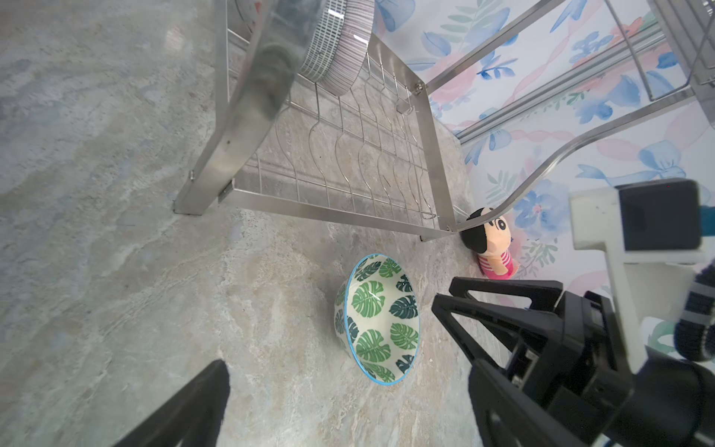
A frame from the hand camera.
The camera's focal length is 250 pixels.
**To widen the gripper's gap from the dish rack near <329, 157>, is a move to the left or to the right needed?**
Right

**Which way — left or right — should the gripper slide to line up with the leaf bowl near <375, 314>?**
Right

**With a forward move of 40 cm, do the fingertips end up short of where they'd be level with the leaf bowl near <375, 314>? Write 1 for yes and 0 for no.**
0

**Would the fingertips move past the dish rack near <329, 157> with the gripper advancing 20 cm? Write 1 for yes and 0 for no.**
0

